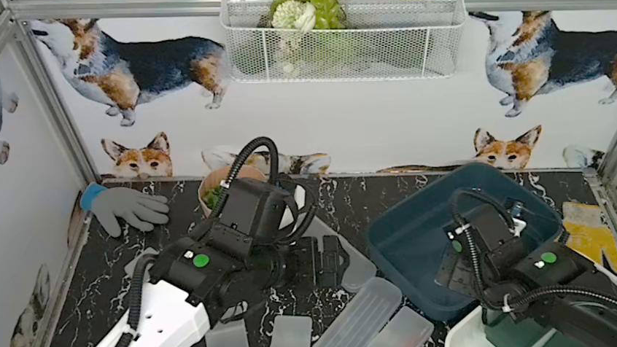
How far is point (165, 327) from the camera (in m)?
0.486
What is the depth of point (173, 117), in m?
1.149
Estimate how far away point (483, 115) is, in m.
1.160
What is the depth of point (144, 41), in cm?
102.9
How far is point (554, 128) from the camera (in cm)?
119.9
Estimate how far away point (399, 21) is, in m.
0.965
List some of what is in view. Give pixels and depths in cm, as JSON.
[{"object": "artificial fern with flower", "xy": [305, 17], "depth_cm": 83.2}, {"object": "clear case with red pen", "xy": [405, 331], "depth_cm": 97.1}, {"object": "grey work glove", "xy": [114, 205], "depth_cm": 118.6}]
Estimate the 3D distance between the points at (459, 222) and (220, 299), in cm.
28.5
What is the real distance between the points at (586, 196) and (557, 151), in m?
0.124
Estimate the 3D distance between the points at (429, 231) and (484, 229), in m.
0.534
